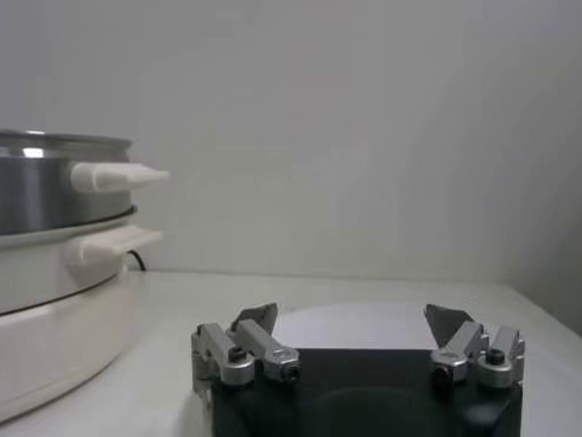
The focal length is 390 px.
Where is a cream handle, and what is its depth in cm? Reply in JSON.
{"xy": [101, 246], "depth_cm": 31.5}
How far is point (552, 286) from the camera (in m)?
0.706
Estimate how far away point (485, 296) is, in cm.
63.5
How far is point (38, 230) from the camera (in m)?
0.289
